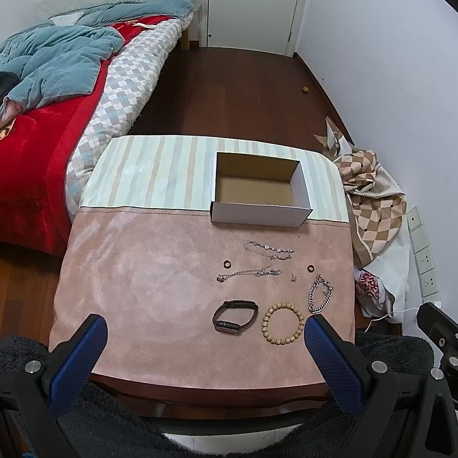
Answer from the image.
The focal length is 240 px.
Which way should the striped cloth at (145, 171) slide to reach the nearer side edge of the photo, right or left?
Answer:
left
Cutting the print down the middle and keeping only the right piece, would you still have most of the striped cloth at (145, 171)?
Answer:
no
